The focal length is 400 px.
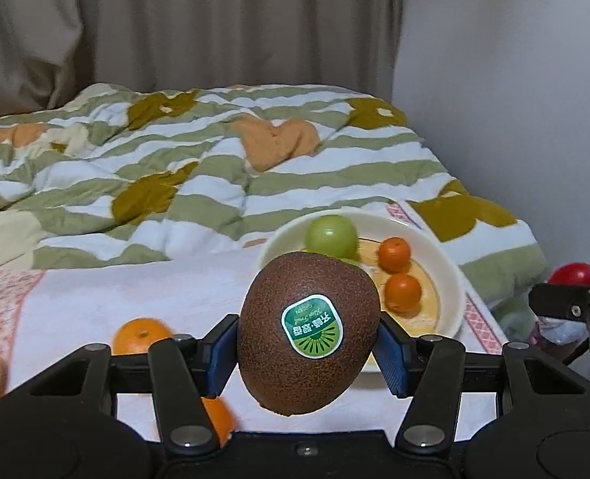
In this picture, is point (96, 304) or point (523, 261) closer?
point (96, 304)

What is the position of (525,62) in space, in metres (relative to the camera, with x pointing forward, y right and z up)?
(0.753, 0.544, 0.420)

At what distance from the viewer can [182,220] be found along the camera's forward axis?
68.4 centimetres

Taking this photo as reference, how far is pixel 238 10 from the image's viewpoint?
3.971ft

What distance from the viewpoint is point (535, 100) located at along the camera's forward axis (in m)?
0.757

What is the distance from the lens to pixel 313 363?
4.86 inches

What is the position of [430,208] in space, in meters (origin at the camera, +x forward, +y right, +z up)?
(0.675, 0.240, 0.054)

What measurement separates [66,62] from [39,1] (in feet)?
0.797

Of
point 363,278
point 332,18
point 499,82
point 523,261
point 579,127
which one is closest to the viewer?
point 363,278

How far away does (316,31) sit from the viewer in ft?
4.480

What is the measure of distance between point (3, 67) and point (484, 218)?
4.902 feet

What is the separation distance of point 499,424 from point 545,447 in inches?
0.43

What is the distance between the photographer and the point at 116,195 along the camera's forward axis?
0.790 meters

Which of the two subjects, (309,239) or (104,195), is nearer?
(309,239)

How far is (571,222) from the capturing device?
2.378ft

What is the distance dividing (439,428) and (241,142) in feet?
2.901

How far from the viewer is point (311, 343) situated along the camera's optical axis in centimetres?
12.4

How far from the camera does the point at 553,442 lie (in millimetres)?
51

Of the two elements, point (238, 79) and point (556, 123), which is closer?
point (556, 123)

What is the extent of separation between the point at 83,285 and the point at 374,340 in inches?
14.27

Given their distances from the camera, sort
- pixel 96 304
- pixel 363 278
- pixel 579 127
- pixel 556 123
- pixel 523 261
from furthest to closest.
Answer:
pixel 556 123 → pixel 579 127 → pixel 523 261 → pixel 96 304 → pixel 363 278

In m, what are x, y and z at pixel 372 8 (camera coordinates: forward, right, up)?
(1.269, 0.282, 0.856)

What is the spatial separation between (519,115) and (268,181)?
2.082ft
